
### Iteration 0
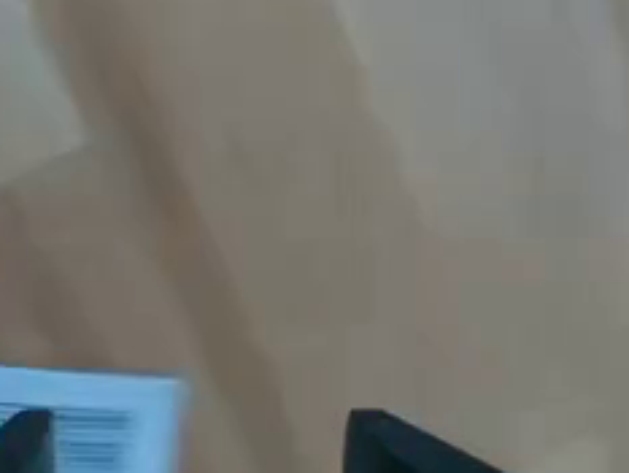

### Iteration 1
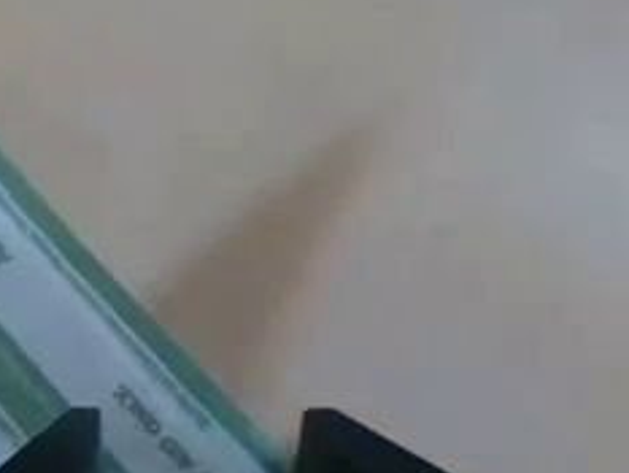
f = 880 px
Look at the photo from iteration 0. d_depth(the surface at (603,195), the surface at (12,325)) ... 33 mm
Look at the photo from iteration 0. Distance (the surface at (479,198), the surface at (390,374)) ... 34 mm
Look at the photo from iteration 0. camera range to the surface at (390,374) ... 159 mm
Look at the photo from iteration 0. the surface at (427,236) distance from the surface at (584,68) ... 39 mm
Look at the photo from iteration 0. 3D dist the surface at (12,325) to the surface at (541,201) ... 94 mm
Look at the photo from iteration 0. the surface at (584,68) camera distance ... 162 mm
